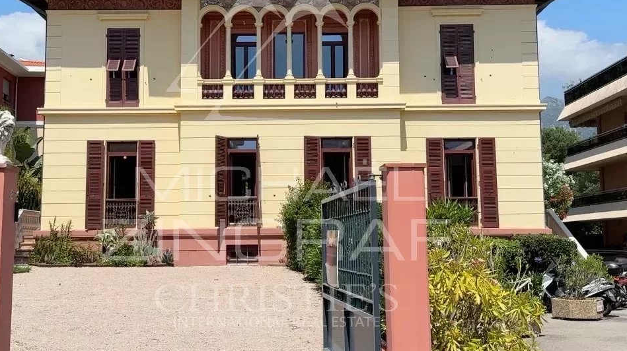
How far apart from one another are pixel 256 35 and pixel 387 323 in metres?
14.2

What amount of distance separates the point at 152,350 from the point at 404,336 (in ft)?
12.7

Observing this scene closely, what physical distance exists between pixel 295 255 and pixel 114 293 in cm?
460

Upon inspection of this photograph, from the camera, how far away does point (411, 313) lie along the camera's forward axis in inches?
221

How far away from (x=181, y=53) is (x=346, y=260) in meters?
12.6

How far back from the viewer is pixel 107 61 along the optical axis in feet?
60.5

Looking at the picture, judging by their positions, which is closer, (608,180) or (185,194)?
(185,194)

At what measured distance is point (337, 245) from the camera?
7.35 m

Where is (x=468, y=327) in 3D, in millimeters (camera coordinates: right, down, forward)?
(1321, 1298, 6008)

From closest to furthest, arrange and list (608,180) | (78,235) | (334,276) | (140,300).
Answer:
(334,276)
(140,300)
(78,235)
(608,180)

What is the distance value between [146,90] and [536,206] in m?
10.9

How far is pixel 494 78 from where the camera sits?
18951mm

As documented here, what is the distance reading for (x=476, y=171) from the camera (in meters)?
18.7

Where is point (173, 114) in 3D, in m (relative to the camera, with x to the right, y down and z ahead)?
(-3.80, -1.66, 18.47)

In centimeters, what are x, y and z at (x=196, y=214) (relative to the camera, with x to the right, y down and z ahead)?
(-301, 101, 1765)

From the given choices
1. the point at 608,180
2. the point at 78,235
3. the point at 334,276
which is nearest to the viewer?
the point at 334,276

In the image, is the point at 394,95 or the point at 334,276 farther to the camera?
the point at 394,95

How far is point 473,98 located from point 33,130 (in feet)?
74.7

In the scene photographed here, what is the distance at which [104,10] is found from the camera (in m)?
18.4

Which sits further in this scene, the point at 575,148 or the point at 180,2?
the point at 575,148

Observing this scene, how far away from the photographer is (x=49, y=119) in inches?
717

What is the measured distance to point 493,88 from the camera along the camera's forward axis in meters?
18.9

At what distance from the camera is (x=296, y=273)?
14.9 metres
